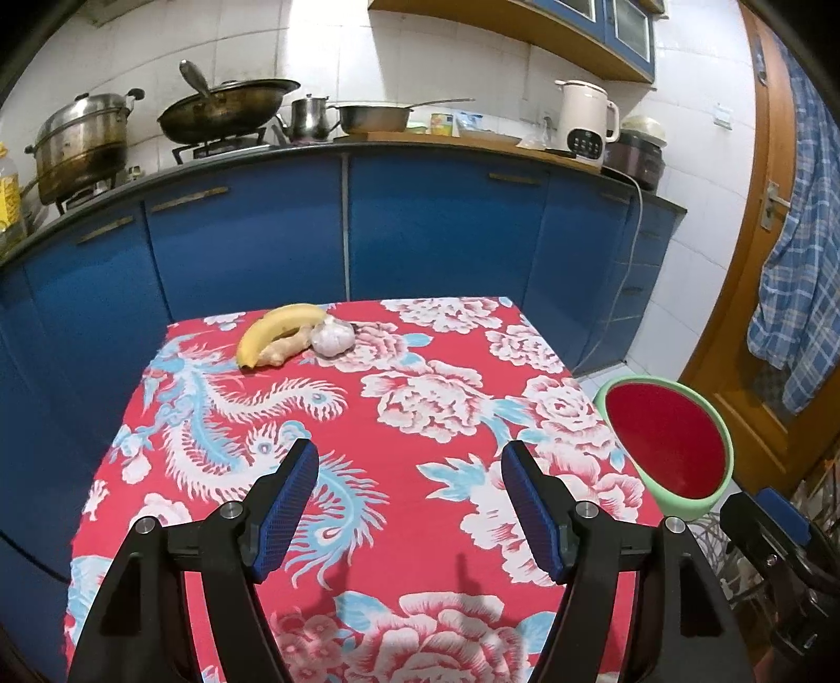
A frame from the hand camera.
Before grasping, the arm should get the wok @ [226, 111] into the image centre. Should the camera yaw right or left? left
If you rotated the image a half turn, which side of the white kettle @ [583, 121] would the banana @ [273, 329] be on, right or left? right
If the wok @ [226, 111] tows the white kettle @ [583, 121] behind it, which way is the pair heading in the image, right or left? left
